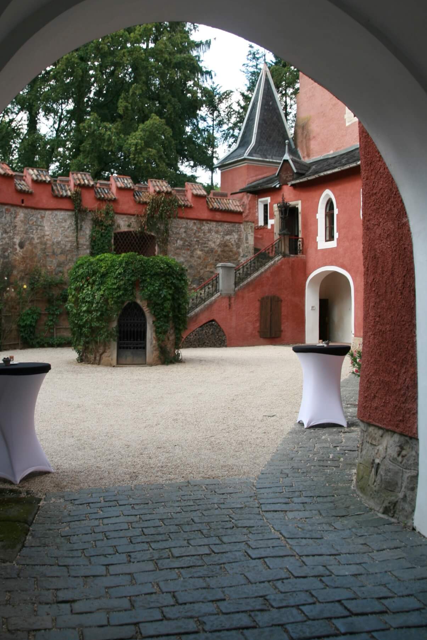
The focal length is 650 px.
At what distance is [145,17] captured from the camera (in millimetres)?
3794

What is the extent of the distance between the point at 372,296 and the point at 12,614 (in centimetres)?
305

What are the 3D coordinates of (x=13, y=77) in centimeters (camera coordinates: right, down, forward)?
(-100, -122, 320)

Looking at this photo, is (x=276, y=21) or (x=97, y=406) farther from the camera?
(x=97, y=406)

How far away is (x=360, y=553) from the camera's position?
12.3 ft

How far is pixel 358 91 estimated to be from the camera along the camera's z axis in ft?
13.5

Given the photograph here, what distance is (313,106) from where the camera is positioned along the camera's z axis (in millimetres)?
24376

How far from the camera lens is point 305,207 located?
848 inches

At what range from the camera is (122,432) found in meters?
7.52

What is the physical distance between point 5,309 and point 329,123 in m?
13.3

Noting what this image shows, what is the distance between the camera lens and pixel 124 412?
349 inches

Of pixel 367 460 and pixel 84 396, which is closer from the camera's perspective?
pixel 367 460

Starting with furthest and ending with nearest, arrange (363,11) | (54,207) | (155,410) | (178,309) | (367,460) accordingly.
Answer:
(54,207) → (178,309) → (155,410) → (367,460) → (363,11)

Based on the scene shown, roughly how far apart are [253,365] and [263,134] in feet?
50.9

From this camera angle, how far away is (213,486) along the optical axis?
205 inches

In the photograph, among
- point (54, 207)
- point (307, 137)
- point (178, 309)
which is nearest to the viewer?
point (178, 309)

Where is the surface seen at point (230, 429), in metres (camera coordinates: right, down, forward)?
(0.20, 1.27, 7.70)

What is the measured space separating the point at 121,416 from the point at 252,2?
5.99 metres

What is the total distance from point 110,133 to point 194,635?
75.9ft

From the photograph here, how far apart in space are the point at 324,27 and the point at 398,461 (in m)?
2.74

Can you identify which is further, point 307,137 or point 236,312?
point 307,137

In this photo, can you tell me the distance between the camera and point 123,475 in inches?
218

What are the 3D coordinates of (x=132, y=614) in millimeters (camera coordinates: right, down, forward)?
(-368, 1337, 3001)
